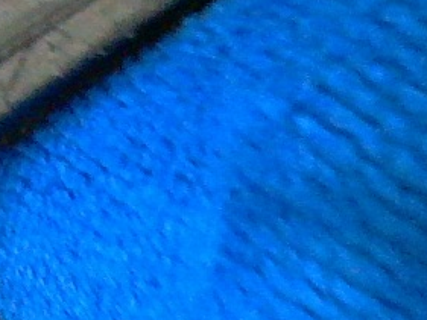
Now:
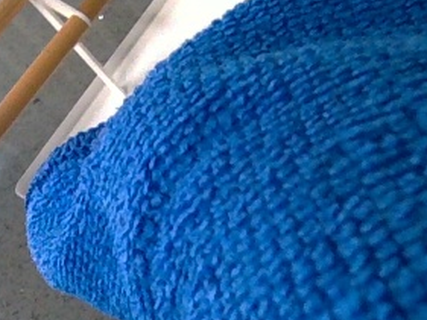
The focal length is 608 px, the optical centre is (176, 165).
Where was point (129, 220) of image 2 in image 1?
moved
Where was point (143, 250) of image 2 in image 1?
moved
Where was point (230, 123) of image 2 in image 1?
moved
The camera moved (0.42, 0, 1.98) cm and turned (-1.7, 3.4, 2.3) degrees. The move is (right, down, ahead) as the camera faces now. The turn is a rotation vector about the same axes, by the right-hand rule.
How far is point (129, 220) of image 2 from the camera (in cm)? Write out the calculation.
Match in image 1: it moved, so can't triangulate
Estimated depth ≈ 7.6 cm
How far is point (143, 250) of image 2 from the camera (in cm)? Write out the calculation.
Match in image 1: it moved, so can't triangulate
Estimated depth ≈ 7.5 cm
